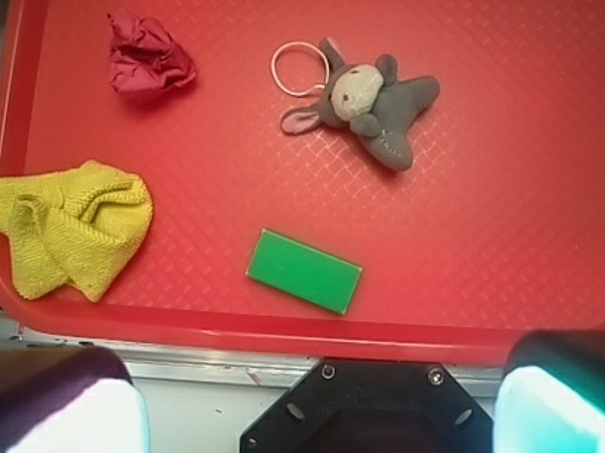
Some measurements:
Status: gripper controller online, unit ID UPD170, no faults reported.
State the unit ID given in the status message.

Unit ID UPD170

Need depth of the surface at <466, 53> from the camera. Give it in cm. Leave out the unit.

29.7

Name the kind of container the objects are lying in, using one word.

Tray

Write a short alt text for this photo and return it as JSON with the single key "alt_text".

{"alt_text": "A grey plush donkey keyring, a green block, a yellow cloth and a crumpled piece of red paper on a red tray"}

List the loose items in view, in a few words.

Plush donkey, green block, yellow cloth, crumpled red paper

What's the depth of the surface at <433, 16> in this frame? Give it in cm. Leave out the unit.

29.9

